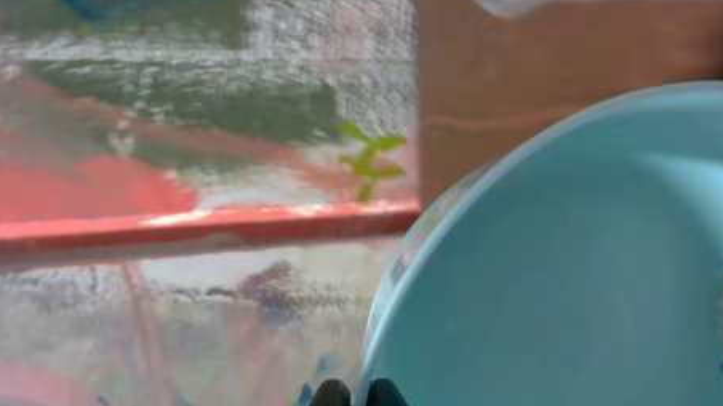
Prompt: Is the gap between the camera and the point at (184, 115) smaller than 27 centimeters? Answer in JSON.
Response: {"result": false}

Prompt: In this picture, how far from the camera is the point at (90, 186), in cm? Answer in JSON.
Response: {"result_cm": 42.8}

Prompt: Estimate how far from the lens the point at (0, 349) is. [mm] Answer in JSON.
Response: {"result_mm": 418}

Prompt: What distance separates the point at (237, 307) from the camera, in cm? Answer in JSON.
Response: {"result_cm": 47.5}

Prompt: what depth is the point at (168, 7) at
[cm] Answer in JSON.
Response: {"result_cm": 43.2}

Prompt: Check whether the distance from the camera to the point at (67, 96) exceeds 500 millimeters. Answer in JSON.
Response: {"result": false}

